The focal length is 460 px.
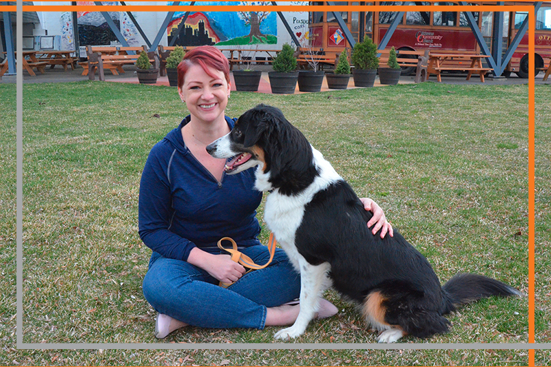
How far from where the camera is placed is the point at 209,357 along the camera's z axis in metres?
2.25

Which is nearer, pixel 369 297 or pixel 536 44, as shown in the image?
pixel 369 297

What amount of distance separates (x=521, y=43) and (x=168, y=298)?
1881 centimetres

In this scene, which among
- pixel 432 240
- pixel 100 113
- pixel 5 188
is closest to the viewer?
pixel 432 240

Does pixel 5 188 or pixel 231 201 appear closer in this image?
pixel 231 201

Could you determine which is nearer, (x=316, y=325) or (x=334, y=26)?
(x=316, y=325)

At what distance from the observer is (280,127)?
2.18m

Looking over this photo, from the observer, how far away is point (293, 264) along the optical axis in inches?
100

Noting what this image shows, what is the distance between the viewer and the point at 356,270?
7.71ft

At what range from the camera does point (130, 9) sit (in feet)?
9.32

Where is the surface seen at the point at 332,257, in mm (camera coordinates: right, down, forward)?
(291, 381, 2357)

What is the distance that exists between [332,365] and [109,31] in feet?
76.3

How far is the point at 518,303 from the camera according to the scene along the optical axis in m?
2.71

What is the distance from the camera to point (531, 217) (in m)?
1.98

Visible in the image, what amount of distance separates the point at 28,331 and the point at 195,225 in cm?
103

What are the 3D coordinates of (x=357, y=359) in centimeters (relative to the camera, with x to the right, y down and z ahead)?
(40, 86, 226)

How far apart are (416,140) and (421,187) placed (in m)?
2.24

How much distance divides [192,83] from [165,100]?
27.4 feet

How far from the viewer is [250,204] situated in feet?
8.59

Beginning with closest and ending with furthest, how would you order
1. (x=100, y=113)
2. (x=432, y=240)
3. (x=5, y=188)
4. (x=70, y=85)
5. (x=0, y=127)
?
(x=432, y=240) < (x=5, y=188) < (x=0, y=127) < (x=100, y=113) < (x=70, y=85)

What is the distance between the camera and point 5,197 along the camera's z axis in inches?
173

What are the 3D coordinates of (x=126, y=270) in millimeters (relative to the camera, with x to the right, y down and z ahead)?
(-1024, 596, 3156)

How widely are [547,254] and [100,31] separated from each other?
22799 mm
